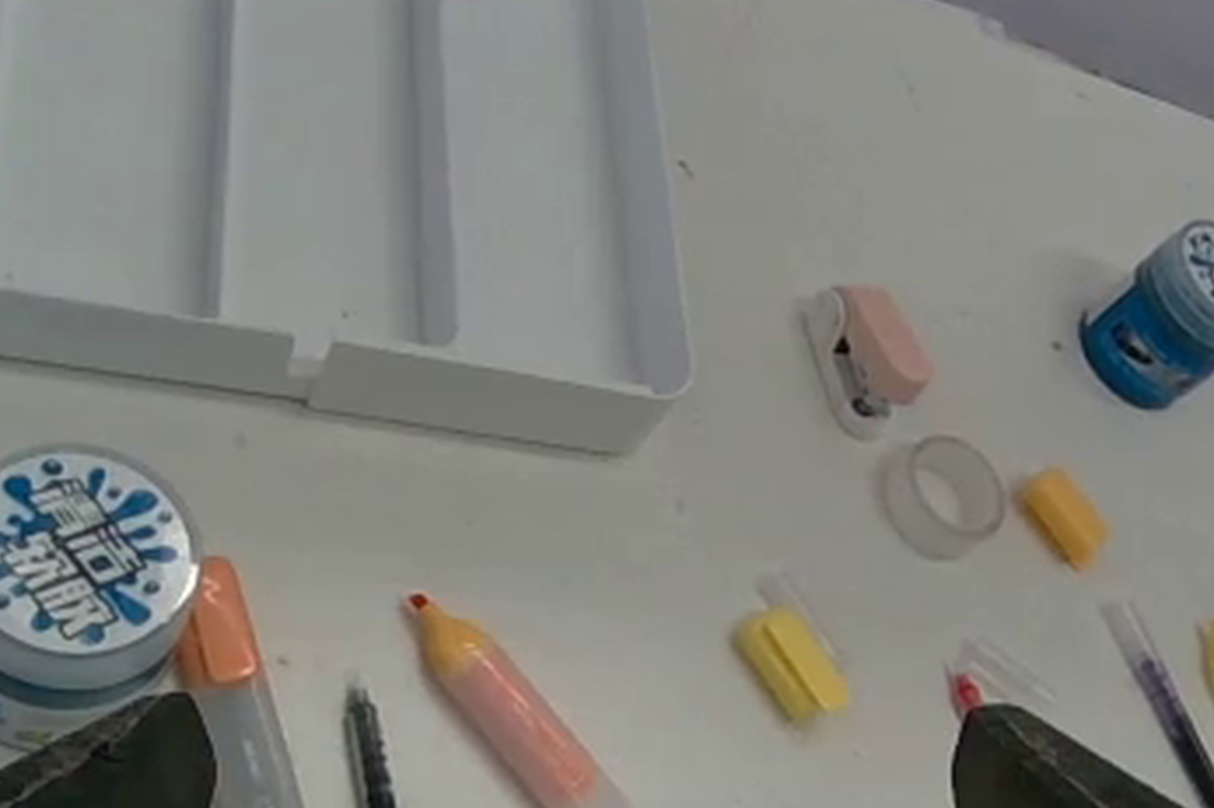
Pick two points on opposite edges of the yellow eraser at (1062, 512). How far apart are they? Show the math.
Physical size ≈ 4.1 cm
Edge pixels: (1033, 479), (1096, 550)
Size in the image = √((1096 − 1033)² + (550 − 479)²) = 95 px
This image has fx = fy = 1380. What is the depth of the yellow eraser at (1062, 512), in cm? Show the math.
Distance = focal length × physical size / size in the image = 1380 × 4.1 / 95 = 59.6 cm
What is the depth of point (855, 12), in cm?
73.1
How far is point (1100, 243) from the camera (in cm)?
72.9
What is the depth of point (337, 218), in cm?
51.9
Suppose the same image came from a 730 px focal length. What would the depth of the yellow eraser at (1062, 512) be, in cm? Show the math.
Distance = focal length × physical size / size in the image = 730 × 4.1 / 95 = 31.5 cm
